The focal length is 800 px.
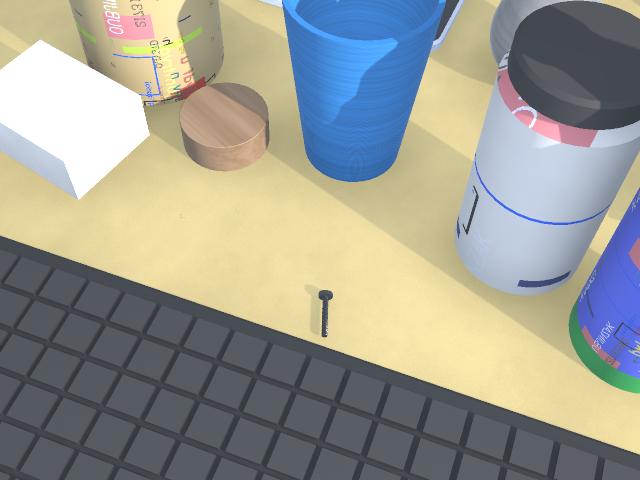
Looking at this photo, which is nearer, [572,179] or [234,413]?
[572,179]

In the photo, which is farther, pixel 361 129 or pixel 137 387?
pixel 361 129

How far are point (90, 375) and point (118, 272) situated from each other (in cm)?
6.7

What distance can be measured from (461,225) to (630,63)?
12.2cm

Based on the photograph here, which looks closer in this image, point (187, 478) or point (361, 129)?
point (187, 478)

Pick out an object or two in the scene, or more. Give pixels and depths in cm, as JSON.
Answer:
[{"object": "block", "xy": [66, 118], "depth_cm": 42.1}, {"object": "cup", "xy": [358, 78], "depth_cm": 36.5}, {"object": "bolt", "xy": [325, 298], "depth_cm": 39.4}, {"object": "cylinder", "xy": [225, 126], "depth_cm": 43.7}]

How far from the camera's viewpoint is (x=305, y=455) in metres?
0.337

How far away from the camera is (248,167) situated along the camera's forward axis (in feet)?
1.467

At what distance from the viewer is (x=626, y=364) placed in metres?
0.357

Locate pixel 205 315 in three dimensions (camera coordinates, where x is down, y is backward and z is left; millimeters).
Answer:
(36, -377, 54)

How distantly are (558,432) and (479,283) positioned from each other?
0.088 metres

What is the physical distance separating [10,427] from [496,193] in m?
0.233

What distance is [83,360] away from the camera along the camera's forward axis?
0.363 metres

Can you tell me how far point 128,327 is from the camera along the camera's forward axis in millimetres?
370

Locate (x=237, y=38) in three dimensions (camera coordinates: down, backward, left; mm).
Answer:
(-128, -507, 52)

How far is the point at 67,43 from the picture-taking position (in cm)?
50.1

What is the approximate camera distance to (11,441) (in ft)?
1.109

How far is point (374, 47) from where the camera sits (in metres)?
0.347
